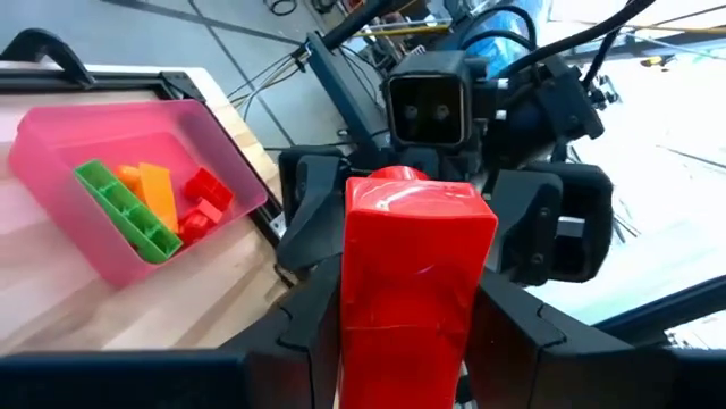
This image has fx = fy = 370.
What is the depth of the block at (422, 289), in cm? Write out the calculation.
True size ≈ 3.0 cm
Edges: (342, 285), (475, 293)
Size in pixels = √((475 - 342)² + (293 - 285)²) = 133 px
Distance = focal length · true size / size in pixels = 370 · 3.0 / 133 = 8.3 cm
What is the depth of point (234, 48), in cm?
277.9
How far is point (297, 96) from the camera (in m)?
3.38
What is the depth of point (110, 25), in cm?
181.6
